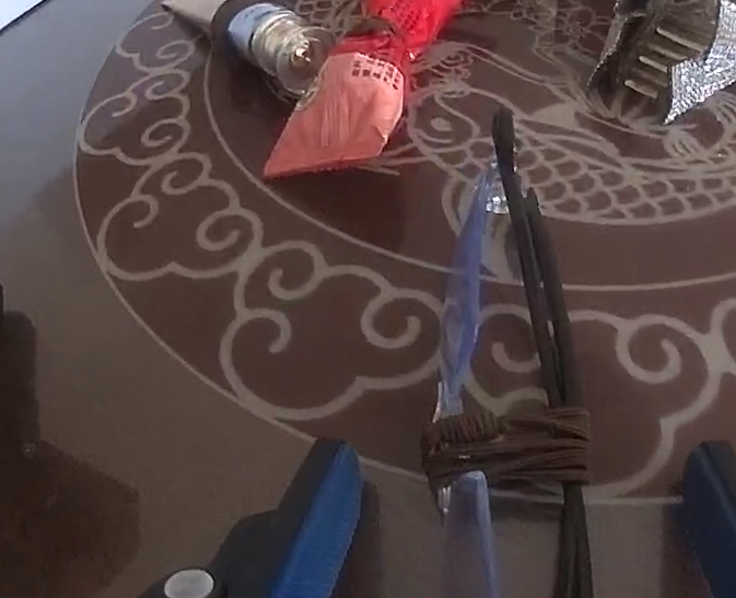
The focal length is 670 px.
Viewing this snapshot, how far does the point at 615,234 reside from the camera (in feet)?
0.48

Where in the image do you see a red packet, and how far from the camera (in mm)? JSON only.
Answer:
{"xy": [385, 55], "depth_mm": 165}

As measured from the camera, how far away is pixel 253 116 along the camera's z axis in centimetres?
19.9

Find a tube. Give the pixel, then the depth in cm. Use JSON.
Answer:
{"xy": [258, 28], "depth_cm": 18.9}

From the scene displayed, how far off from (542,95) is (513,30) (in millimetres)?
39

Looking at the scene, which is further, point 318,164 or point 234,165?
point 234,165

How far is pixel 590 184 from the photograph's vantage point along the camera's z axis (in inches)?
6.23

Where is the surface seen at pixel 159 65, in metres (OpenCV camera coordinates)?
(-0.081, -0.085, 0.231)

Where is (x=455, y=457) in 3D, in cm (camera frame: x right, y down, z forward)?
(1.5, 2.8, 11.3)

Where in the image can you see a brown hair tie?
(510, 443)

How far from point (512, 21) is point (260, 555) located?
19.0 cm

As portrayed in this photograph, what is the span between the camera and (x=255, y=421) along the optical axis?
0.444 ft

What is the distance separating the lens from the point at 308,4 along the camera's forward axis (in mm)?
240

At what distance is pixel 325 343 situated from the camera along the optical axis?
0.471ft

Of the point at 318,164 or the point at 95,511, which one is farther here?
the point at 318,164

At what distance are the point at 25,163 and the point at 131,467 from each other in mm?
132

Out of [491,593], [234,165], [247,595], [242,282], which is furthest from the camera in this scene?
[234,165]

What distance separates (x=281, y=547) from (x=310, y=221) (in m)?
0.10

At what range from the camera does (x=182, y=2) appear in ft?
0.85

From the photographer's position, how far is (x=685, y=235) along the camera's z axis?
0.14 meters
